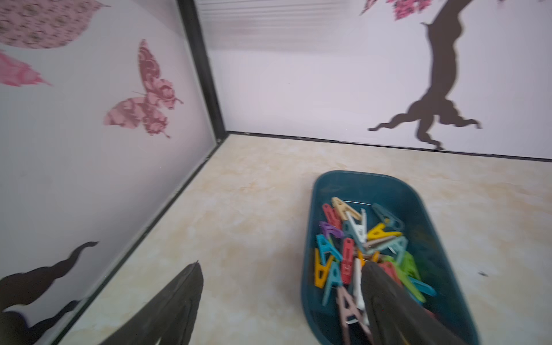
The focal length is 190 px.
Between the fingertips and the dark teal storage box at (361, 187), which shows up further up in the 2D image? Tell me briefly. The dark teal storage box at (361, 187) is further up in the 2D image.
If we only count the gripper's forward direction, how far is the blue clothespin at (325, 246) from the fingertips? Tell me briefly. About 143 mm, forward only.
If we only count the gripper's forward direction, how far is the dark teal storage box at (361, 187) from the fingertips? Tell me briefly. About 238 mm, forward only.
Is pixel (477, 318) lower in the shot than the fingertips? Yes.
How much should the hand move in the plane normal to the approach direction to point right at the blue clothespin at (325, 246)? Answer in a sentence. The in-plane displacement from the gripper axis to the blue clothespin at (325, 246) amounts to 71 mm right and 139 mm down.
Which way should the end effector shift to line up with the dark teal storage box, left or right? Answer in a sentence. I'm going with right.
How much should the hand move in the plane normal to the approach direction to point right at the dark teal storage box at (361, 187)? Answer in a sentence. It's 155 mm right and 104 mm down in the gripper's frame.
